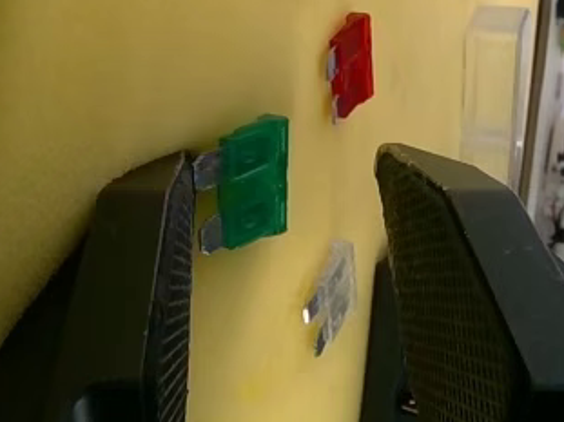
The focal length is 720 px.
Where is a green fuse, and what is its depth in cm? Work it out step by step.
Position in the image: (252, 182)
Endpoints: (241, 127), (241, 245)
Apparent span = 245 − 127 = 118 px
True span ≈ 1.8 cm
Distance from the camera = focal length × true span / apparent span = 720 × 1.8 / 118 = 11.0 cm
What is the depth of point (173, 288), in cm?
7.3
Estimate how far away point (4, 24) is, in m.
0.07
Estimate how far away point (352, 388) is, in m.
0.18
